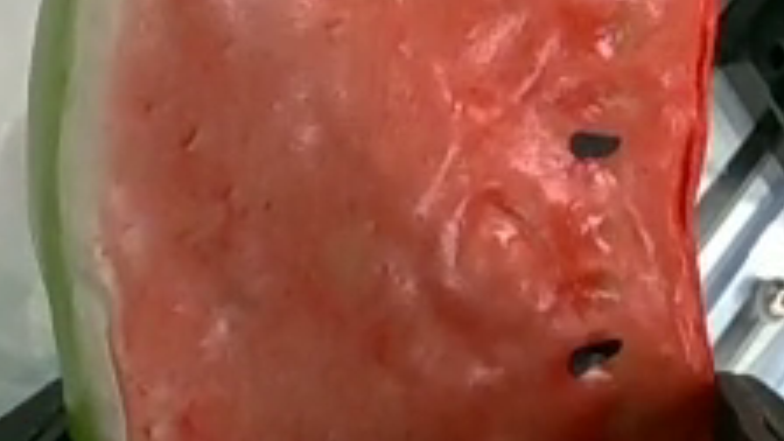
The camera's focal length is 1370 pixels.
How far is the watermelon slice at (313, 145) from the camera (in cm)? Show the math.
True size: about 5.8 cm
Edge pixels: (32, 150), (701, 139)
Apparent size = sqrt((701 - 32)^2 + (150 - 139)^2) = 669 px
Depth = focal length * true size / apparent size = 1370 * 5.8 / 669 = 11.9 cm
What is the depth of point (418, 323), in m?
0.115
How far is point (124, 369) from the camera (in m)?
0.108
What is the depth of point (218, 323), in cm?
10.9
